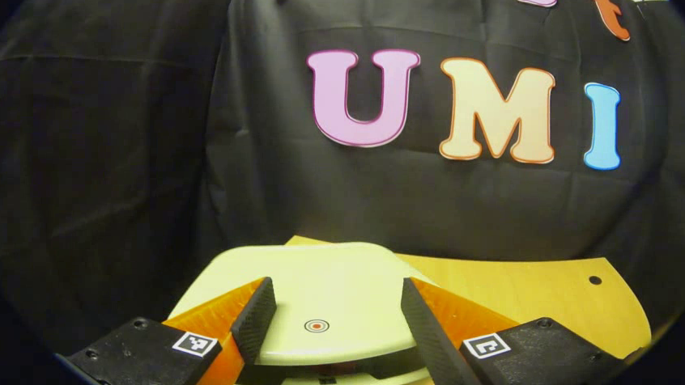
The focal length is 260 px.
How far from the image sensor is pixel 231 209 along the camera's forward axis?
35.34 inches

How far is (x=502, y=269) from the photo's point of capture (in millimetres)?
661

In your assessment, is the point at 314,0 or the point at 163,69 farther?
the point at 314,0

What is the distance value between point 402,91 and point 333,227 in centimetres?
52.1

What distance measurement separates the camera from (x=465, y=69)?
53.9 centimetres

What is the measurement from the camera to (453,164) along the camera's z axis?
2.119 ft

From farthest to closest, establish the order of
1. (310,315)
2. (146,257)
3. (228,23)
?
1. (228,23)
2. (146,257)
3. (310,315)

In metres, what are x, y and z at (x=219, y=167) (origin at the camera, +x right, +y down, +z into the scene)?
(-0.436, -0.093, 0.826)

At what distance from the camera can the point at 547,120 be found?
51.2 centimetres

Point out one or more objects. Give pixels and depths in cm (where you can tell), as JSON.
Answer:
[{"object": "lid", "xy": [320, 294]}, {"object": "tabletop", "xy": [530, 279], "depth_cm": 59.9}]

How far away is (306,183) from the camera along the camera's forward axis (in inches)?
31.18

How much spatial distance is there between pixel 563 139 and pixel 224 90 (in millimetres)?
1083

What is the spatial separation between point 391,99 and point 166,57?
0.625m

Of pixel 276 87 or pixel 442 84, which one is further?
pixel 276 87

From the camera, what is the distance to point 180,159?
645 mm

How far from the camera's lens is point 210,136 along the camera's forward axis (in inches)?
30.14

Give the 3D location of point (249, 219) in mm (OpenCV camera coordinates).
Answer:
(-349, 122, 922)

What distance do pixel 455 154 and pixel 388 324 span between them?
24.01 inches
